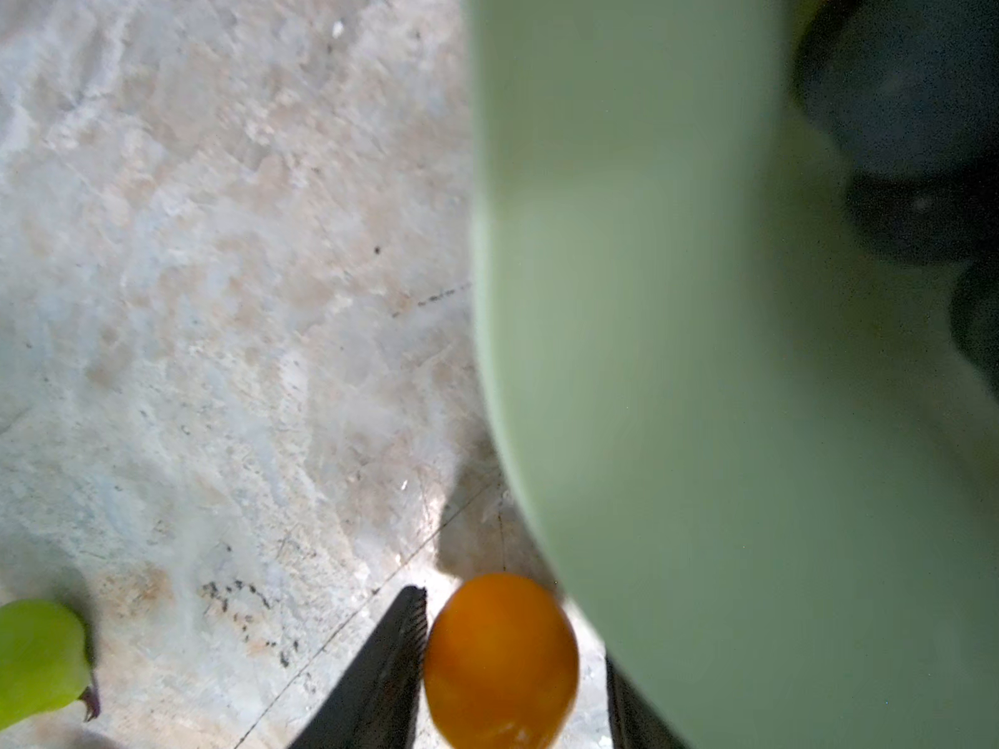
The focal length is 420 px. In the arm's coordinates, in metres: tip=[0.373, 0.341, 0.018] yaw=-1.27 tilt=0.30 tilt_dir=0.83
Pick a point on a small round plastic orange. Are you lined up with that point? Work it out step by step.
Small round plastic orange: pixel (500, 675)
Spot straight below the gripper: (505, 609)
Error right in the image ≈ 0.002 m
Error up in the image ≈ 0.002 m
Image right, in the arm's axes = (cos(yaw), sin(yaw)) = (cos(-1.27), sin(-1.27)) = (0.296, -0.955)
Image up, in the arm's axes = (-sin(yaw), cos(yaw)) = (0.955, 0.296)
Move = error right · image right + error up · image up = 0.002 · (0.296, -0.955) + 0.002 · (0.955, 0.296) = (0.003, -0.001) m
New position = tip + move = (0.373, 0.341) + (0.003, -0.001) = (0.376, 0.340) m
Distance to move = √(0.003² + (-0.001)²) = 0.003 m
Lined up (within 0.02 m)? 0.003 < 0.02, so yes
